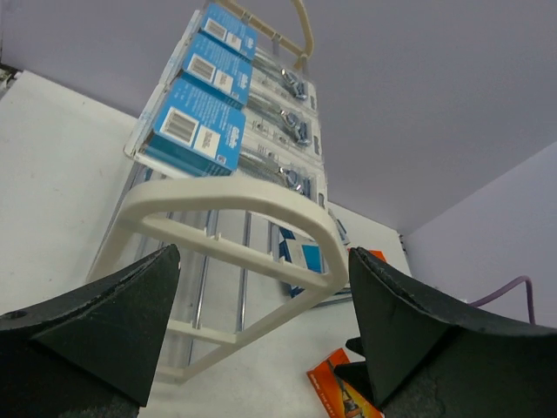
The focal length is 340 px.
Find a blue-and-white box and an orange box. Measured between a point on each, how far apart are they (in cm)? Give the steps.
Blue-and-white box: pixel (197, 131), depth ~ 26.8 cm
Orange box: pixel (343, 402), depth ~ 63.5 cm
Difference in the image plane ~ 45.9 cm
Depth difference = 63.5 - 26.8 = 36.7 cm
Total distance = sqrt(difference in the image plane**2 + depth difference**2) = sqrt(45.9**2 + 36.7**2) = 58.8 cm
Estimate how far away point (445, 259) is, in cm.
106.0
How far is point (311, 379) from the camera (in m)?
0.644
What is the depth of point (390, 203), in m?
1.059
